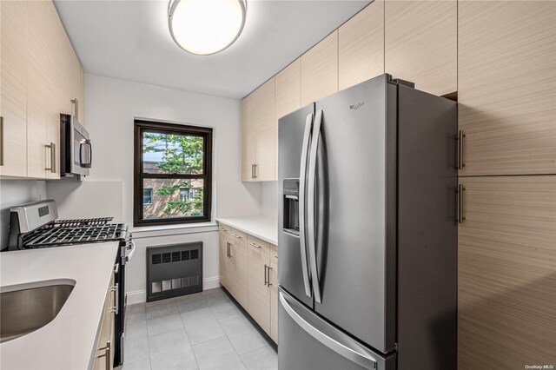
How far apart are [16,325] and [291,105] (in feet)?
7.30

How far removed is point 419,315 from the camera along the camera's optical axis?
1.06m

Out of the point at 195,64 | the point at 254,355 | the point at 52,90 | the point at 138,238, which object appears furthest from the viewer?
the point at 138,238

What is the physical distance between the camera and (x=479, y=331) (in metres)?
1.11

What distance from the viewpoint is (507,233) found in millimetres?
1042

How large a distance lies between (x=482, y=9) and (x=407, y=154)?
71cm

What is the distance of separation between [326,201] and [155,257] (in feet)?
8.08

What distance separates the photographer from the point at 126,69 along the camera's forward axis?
8.45 ft

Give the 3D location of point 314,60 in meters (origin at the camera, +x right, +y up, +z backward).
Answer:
(0.29, 1.00, -2.12)

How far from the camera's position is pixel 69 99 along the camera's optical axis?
2.03 meters

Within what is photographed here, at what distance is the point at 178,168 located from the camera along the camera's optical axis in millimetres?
3326

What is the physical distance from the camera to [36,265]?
1.32 meters

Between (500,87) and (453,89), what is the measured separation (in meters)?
0.18

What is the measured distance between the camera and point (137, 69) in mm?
2570

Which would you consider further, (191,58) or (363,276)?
(191,58)

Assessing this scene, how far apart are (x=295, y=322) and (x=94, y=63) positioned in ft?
9.21

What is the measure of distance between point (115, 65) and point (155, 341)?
2.50m

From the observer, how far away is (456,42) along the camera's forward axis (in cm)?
119

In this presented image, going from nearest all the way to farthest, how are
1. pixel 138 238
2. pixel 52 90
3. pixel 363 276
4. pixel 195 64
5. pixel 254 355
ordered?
pixel 363 276 < pixel 52 90 < pixel 254 355 < pixel 195 64 < pixel 138 238

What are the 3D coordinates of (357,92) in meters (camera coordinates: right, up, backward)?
(0.33, 0.38, -1.08)

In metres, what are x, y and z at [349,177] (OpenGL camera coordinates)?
(0.30, 0.03, -1.11)

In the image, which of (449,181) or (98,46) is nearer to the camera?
(449,181)

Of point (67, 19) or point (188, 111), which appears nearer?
point (67, 19)
